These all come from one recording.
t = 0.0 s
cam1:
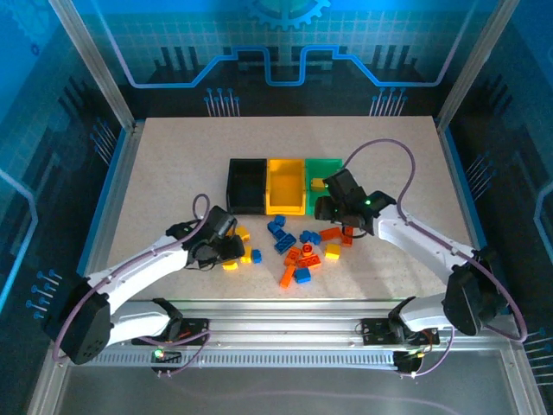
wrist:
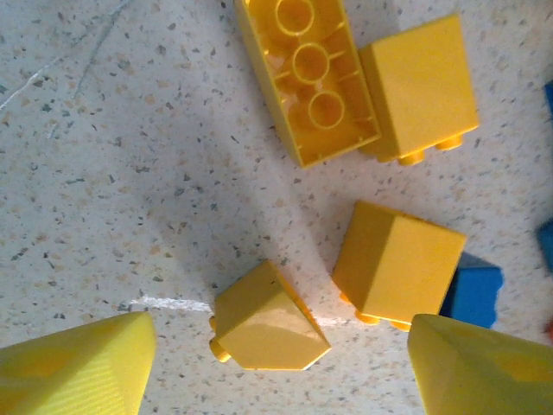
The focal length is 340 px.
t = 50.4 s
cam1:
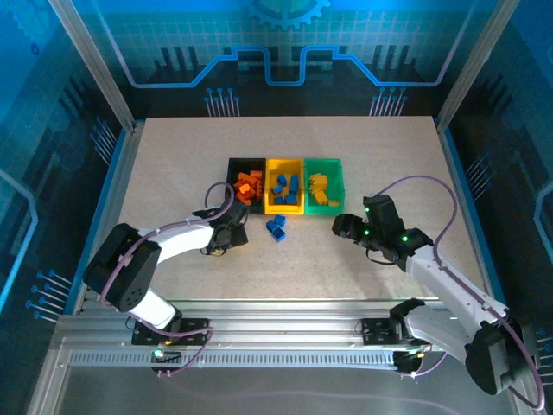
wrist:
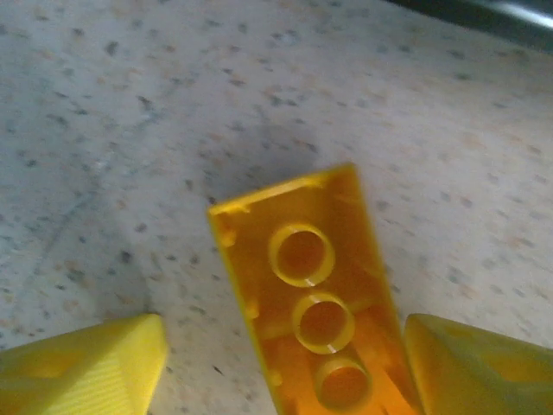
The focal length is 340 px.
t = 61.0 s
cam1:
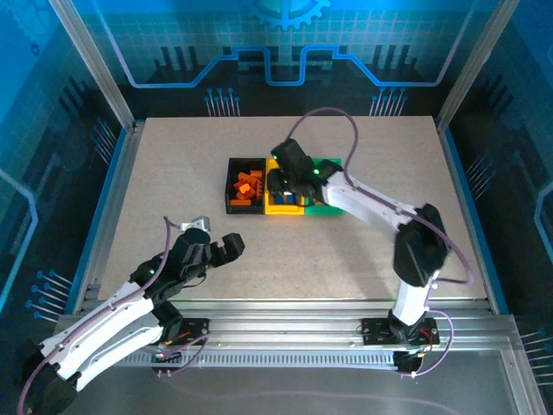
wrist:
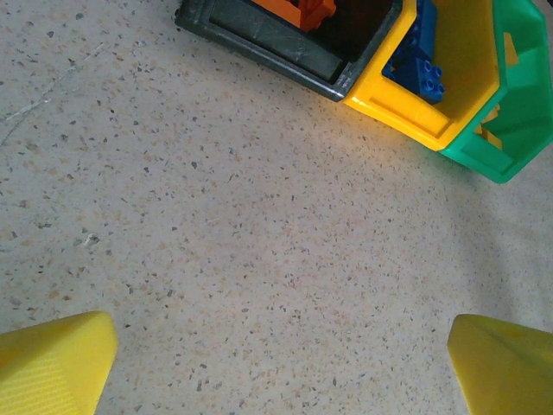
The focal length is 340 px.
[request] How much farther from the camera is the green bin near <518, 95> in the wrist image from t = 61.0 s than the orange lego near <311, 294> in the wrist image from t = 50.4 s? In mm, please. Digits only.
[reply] 287
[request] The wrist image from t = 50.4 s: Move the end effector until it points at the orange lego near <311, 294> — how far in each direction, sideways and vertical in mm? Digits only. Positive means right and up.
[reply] [+7, +23]
